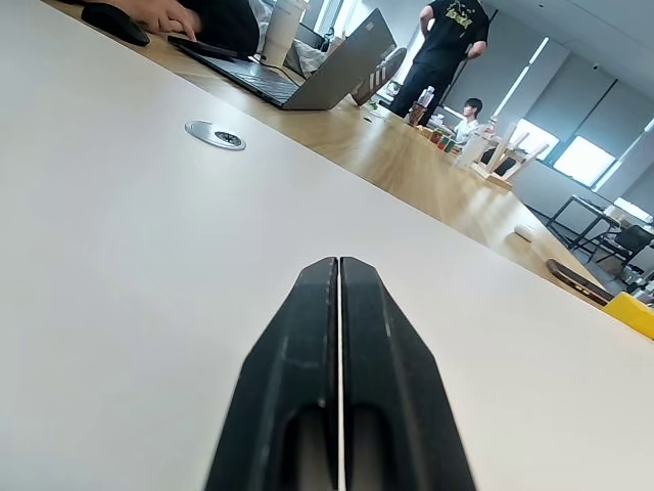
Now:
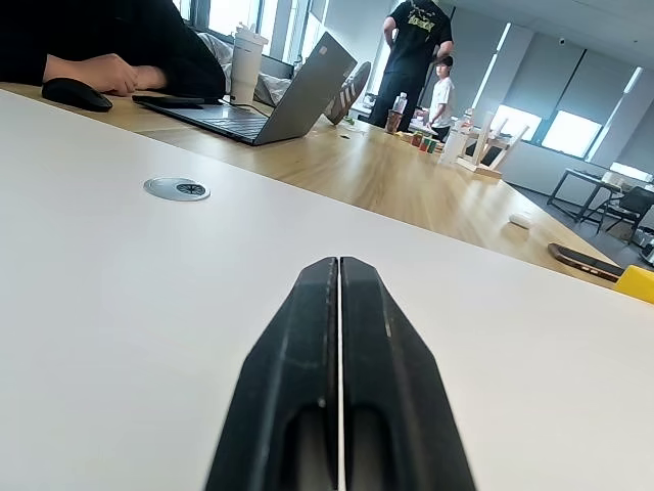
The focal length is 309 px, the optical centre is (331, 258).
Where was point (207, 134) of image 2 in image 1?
[238, 89]
